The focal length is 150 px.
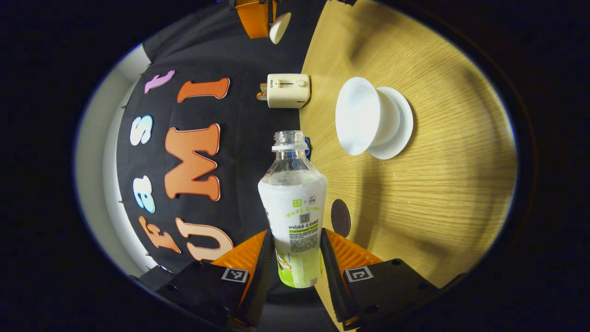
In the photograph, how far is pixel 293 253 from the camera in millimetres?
109

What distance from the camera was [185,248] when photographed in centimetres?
51.5

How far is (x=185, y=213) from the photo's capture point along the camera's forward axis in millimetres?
521

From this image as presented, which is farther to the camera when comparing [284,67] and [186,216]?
[284,67]

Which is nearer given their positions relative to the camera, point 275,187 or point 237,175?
point 275,187

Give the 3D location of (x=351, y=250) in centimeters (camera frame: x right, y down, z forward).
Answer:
(4.4, 7.2, 9.2)

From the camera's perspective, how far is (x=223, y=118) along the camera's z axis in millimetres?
578

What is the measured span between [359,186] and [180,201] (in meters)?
0.714

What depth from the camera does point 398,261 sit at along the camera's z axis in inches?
2.28

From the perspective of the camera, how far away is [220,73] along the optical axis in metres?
0.569

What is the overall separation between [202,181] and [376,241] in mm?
631

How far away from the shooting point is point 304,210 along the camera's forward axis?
0.101 metres

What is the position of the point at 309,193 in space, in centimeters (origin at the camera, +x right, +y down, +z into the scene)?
(1.1, 2.0, 10.0)

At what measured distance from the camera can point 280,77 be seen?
43.3 cm

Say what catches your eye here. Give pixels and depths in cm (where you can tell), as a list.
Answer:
- toaster (288, 91): 45.2 cm
- white teacup (364, 115)
- lid (280, 27)
- coaster (341, 217)

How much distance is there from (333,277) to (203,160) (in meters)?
0.638

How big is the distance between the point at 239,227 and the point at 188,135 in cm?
52.3

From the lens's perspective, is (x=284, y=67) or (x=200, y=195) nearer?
(x=200, y=195)
